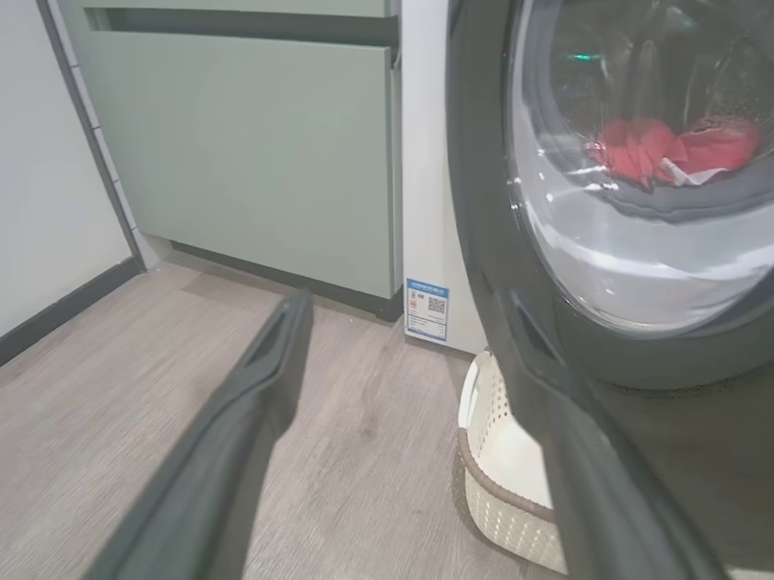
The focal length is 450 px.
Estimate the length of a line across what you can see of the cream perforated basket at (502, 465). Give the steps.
True size ≈ 22.7 cm
Edge pixels: (479, 355), (521, 556)
Apparent size = √((521 − 479)² + (556 − 355)²) = 205 px
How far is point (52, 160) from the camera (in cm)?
77.3
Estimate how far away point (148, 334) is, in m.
0.845
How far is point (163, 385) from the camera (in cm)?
74.8
